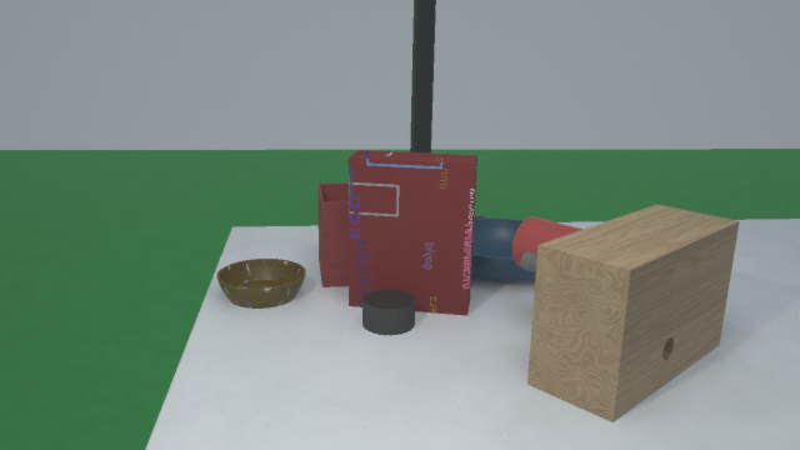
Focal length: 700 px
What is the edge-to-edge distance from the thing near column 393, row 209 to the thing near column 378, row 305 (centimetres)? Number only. 0.9
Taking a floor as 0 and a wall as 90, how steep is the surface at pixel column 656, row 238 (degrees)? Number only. 0
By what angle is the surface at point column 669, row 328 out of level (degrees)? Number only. 90
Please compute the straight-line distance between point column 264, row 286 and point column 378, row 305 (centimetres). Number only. 14.6
